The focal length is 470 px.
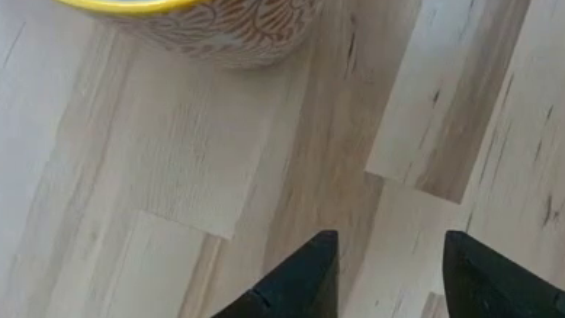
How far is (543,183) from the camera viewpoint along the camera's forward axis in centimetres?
18.8

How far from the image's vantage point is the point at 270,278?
0.265 feet

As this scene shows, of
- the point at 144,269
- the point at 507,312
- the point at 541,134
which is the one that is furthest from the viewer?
the point at 144,269

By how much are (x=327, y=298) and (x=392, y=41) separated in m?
0.144

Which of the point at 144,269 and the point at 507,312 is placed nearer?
the point at 507,312

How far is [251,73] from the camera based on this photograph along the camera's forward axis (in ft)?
0.685

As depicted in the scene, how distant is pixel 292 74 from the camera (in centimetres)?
20.6

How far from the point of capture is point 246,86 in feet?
0.686

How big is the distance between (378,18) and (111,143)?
0.128 metres

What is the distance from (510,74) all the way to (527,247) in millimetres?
75

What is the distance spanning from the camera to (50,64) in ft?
0.732

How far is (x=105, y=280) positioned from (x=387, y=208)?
0.127 m

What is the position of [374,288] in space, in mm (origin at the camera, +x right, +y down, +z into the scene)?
(40, 56, 199)

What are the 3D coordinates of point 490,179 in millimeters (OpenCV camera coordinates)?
(89, 9, 192)

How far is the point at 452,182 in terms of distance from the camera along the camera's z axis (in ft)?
0.639

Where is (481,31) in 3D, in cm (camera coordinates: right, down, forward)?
(8.6, -5.5, 19.4)

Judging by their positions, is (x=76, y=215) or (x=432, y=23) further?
(x=76, y=215)

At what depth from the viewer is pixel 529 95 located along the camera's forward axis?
190 millimetres

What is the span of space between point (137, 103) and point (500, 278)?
0.584 ft

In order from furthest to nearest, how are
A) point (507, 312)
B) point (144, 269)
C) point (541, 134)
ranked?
point (144, 269) → point (541, 134) → point (507, 312)

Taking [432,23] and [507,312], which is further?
[432,23]

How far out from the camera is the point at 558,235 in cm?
18.7

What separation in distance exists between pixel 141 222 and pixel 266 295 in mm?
153
